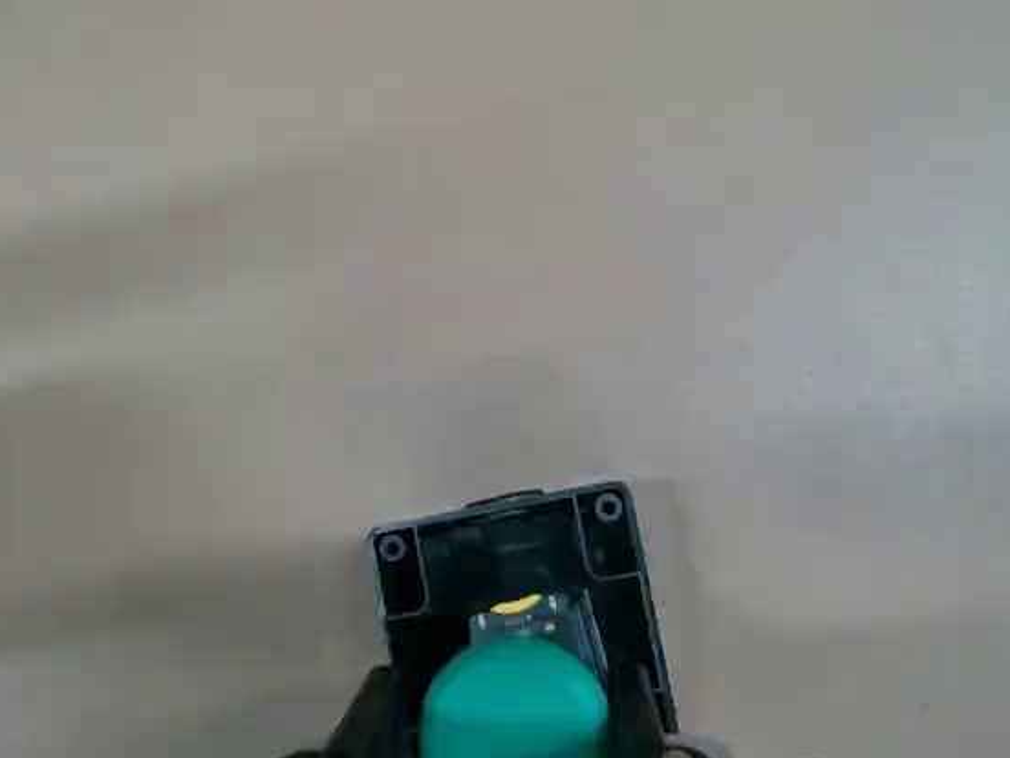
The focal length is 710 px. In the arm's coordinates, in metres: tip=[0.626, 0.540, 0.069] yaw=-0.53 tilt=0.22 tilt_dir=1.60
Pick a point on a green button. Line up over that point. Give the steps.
Green button: at (515, 738)
Going straight down, the gripper lands at: (512, 690)
Offset right in the image: about 0.003 m
Offset up in the image: about -0.005 m
Image right, in the arm's axes = (cos(yaw), sin(yaw)) = (cos(-0.53), sin(-0.53)) = (0.863, -0.506)
Image up, in the arm's axes = (-sin(yaw), cos(yaw)) = (0.506, 0.863)
Move = offset right * image right + offset up * image up = 0.003 * (0.863, -0.506) + (-0.005) * (0.506, 0.863) = (0.000, -0.006) m
Target = tip + move = (0.626, 0.540) + (0.000, -0.006) = (0.626, 0.534) m
Length of the move = sqrt(0.000^2 + (-0.006)^2) = 0.006 m
Lined up to begin with (within 0.02 m)? 0.006 < 0.02, so yes
